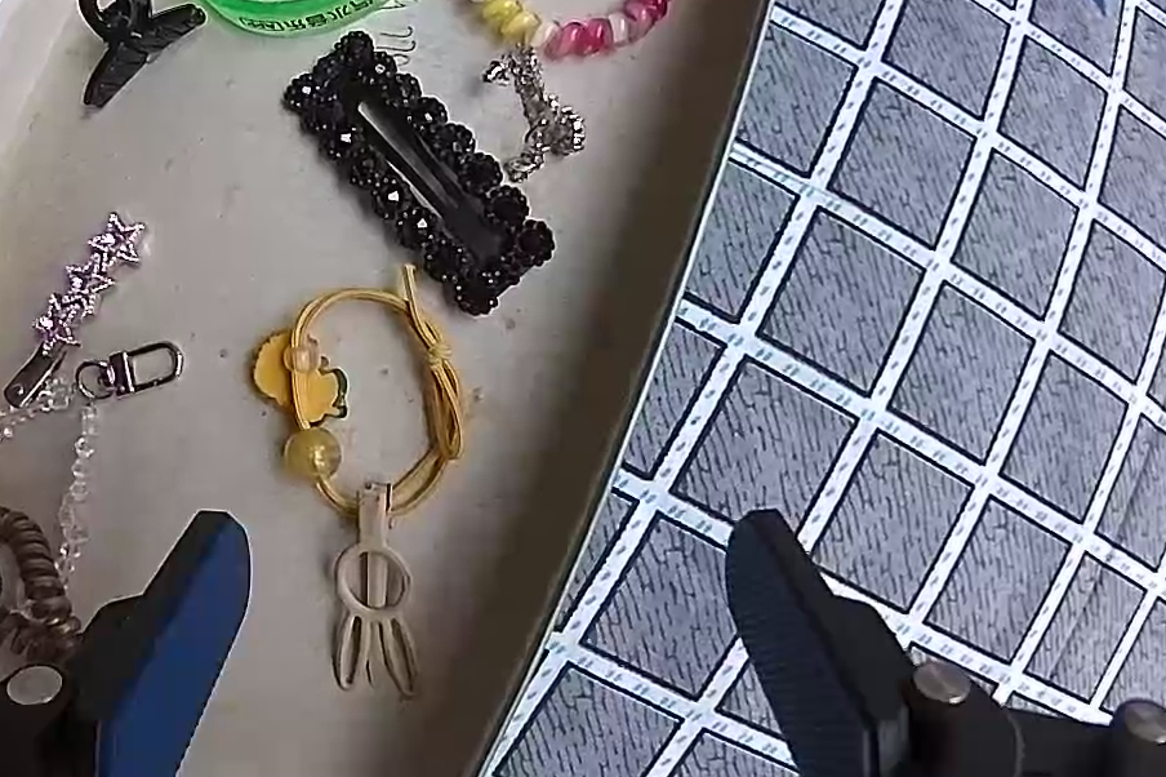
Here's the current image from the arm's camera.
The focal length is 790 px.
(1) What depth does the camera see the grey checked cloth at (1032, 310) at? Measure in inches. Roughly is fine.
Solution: The grey checked cloth at (1032, 310) sits about 7 in away.
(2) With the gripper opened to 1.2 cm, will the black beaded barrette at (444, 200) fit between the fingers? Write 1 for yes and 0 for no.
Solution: 0
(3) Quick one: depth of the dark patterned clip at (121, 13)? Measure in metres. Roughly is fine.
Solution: I'd say 0.19 m.
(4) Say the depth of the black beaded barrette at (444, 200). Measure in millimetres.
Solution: I'd say 178 mm.
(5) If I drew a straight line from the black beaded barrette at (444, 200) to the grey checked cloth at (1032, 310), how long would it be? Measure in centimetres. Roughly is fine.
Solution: I'd say 15 cm.
